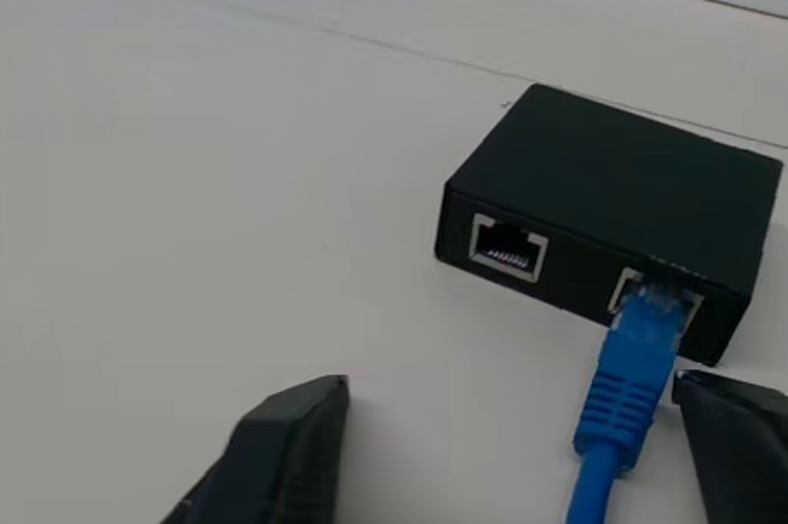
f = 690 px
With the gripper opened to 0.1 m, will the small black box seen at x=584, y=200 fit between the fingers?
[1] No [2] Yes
[2]
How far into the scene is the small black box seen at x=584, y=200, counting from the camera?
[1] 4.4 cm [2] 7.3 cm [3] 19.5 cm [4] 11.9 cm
[4]
